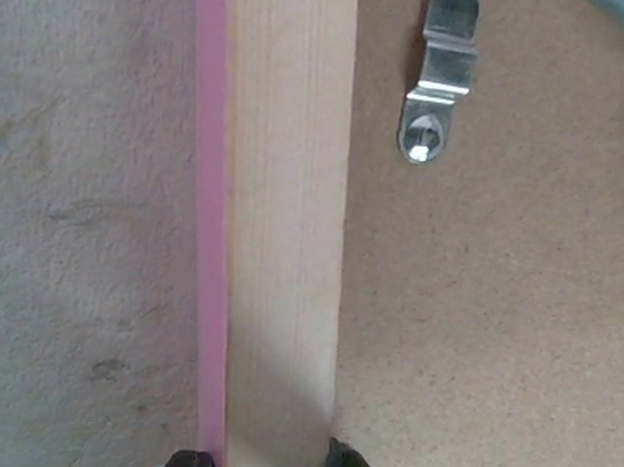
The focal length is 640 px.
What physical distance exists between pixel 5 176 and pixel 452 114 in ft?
0.20

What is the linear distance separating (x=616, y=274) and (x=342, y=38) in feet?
0.20

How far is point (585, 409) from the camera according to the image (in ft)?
0.35

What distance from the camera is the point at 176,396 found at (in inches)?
3.82

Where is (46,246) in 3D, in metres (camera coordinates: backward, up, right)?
(-0.085, -0.002, -0.037)

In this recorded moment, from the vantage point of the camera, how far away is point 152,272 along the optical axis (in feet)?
0.30

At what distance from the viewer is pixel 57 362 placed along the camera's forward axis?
0.293 ft

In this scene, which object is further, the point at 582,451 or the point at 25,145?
the point at 582,451

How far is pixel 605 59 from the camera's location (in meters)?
0.09

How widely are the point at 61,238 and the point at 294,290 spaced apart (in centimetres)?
3.5

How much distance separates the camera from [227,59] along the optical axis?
6.7 centimetres

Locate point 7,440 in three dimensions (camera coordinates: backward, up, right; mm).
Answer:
(-90, -31, -45)

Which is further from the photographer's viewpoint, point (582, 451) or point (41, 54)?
point (582, 451)

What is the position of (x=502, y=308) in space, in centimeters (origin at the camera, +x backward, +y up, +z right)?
(-9.7, -1.1, 2.8)

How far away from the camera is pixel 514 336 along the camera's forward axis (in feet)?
0.33

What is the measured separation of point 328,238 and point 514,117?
1.37 inches

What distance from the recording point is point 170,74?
0.09 metres

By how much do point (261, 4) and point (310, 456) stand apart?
0.05m

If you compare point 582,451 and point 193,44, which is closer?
point 193,44

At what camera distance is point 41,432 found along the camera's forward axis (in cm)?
9.1

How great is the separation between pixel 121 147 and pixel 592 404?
0.09 metres
